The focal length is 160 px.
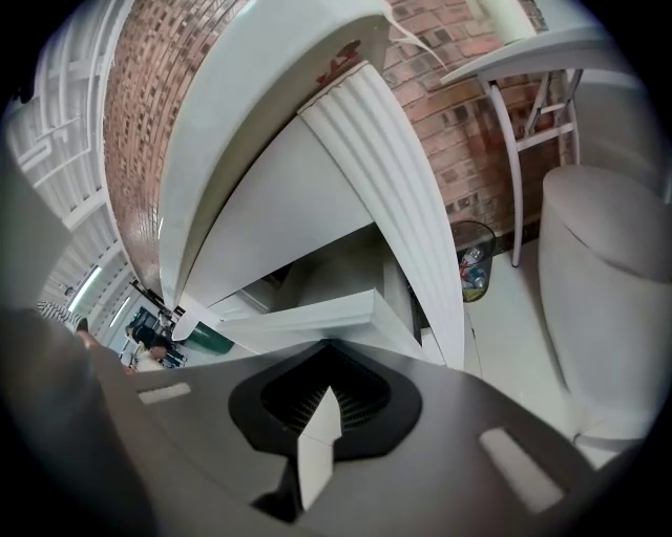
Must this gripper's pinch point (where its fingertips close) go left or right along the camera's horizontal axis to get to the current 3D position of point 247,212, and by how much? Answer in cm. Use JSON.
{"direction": "left", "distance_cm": 7.7}

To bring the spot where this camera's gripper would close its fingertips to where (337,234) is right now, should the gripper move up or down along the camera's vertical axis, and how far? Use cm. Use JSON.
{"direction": "up", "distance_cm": 7.7}

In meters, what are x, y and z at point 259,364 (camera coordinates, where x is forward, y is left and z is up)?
(0.071, 0.040, -0.054)

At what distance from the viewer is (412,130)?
2.78 inches

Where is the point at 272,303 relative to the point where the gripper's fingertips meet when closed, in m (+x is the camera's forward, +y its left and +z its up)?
(0.220, 0.131, -0.038)

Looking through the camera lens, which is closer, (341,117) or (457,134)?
(341,117)

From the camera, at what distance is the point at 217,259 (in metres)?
0.203

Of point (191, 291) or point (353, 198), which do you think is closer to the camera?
point (353, 198)

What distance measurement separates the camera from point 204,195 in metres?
0.108

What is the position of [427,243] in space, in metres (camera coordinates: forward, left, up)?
(0.118, -0.075, 0.015)

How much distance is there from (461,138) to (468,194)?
212 mm

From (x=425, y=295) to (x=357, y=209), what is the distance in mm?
122

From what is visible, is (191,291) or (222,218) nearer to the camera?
(222,218)

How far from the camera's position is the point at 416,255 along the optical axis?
129mm

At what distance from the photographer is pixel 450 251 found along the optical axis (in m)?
0.118

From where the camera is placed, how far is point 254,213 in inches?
5.36

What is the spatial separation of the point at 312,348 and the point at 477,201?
755mm

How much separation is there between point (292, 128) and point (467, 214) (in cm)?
73.9

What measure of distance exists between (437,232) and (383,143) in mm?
76

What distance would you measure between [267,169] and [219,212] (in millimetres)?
82

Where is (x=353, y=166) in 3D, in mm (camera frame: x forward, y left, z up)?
(93, -11, 61)

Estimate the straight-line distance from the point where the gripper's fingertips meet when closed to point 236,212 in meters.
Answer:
0.140

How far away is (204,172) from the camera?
3.33 inches

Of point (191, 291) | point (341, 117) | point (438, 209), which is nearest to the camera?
point (341, 117)

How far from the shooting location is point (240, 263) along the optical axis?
0.650ft

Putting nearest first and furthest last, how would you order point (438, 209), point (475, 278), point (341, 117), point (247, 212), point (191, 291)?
point (341, 117) → point (438, 209) → point (247, 212) → point (191, 291) → point (475, 278)

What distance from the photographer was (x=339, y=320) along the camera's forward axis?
0.099 meters
